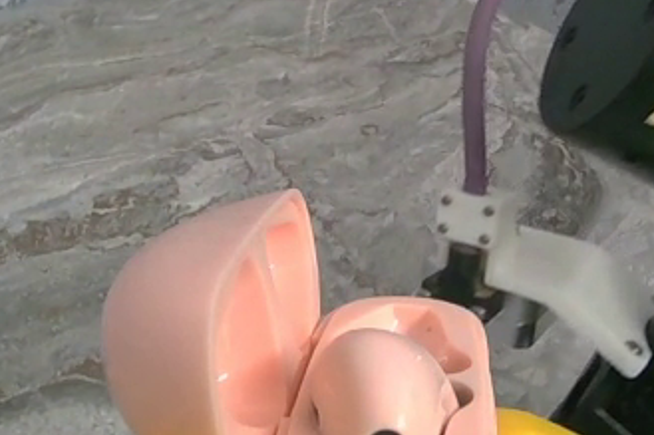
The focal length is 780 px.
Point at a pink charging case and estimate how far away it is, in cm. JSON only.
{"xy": [217, 338], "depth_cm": 6.4}
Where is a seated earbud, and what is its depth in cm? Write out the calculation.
Position in the image: (382, 396)
Opposite edges: (311, 372), (442, 434)
Size in pixels = sqrt((442 - 311)^2 + (434 - 372)^2) = 145 px
True size: about 1.3 cm
Depth = focal length * true size / size in pixels = 780 * 1.3 / 145 = 7.0 cm
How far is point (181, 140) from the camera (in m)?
0.496
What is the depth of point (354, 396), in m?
0.067
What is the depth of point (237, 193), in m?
0.467
